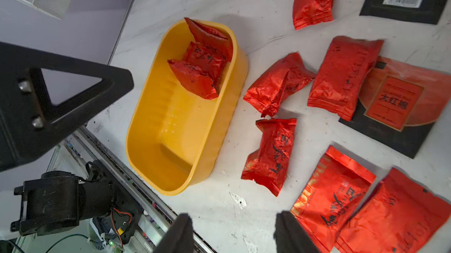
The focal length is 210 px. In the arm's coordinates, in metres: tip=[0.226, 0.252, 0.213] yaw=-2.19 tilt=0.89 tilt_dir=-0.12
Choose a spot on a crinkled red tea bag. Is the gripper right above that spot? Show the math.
Crinkled red tea bag: at (287, 75)
Spot straight below the gripper: (309, 192)
Gap right in the image ≈ -0.010 m
Gap up in the image ≈ 0.134 m
Image right, in the arm's axes = (cos(yaw), sin(yaw)) = (cos(-2.19), sin(-2.19)) = (-0.580, -0.814)
Image up, in the arm's axes = (-sin(yaw), cos(yaw)) = (0.814, -0.580)
Move = gap right × image right + gap up × image up = -0.010 × (-0.580, -0.814) + 0.134 × (0.814, -0.580) = (0.115, -0.070) m
New position = tip + move = (0.226, 0.252) + (0.115, -0.070) = (0.341, 0.182) m
Length of the move = √(0.115² + (-0.070)²) = 0.135 m
Lined up (within 0.02 m)? 0.135 ≥ 0.02, so no
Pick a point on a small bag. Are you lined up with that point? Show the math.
Small bag: at (338, 184)
Spot straight below the gripper: (309, 192)
Gap right in the image ≈ 0.032 m
Gap up in the image ≈ 0.010 m
Image right, in the arm's axes = (cos(yaw), sin(yaw)) = (cos(-2.19), sin(-2.19)) = (-0.580, -0.814)
Image up, in the arm's axes = (-sin(yaw), cos(yaw)) = (0.814, -0.580)
Move = gap right × image right + gap up × image up = 0.032 × (-0.580, -0.814) + 0.010 × (0.814, -0.580) = (-0.010, -0.032) m
New position = tip + move = (0.226, 0.252) + (-0.010, -0.032) = (0.216, 0.220) m
Length of the move = √((-0.010)² + (-0.032)²) = 0.034 m
Lined up (within 0.02 m)? 0.034 ≥ 0.02, so no
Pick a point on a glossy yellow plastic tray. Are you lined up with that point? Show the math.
Glossy yellow plastic tray: at (179, 123)
Spot straight below the gripper: (309, 192)
Gap right in the image ≈ -0.225 m
Gap up in the image ≈ 0.101 m
Image right, in the arm's axes = (cos(yaw), sin(yaw)) = (cos(-2.19), sin(-2.19)) = (-0.580, -0.814)
Image up, in the arm's axes = (-sin(yaw), cos(yaw)) = (0.814, -0.580)
Move = gap right × image right + gap up × image up = -0.225 × (-0.580, -0.814) + 0.101 × (0.814, -0.580) = (0.213, 0.125) m
New position = tip + move = (0.226, 0.252) + (0.213, 0.125) = (0.439, 0.377) m
Length of the move = √(0.213² + 0.125²) = 0.247 m
Lined up (within 0.02 m)? 0.247 ≥ 0.02, so no
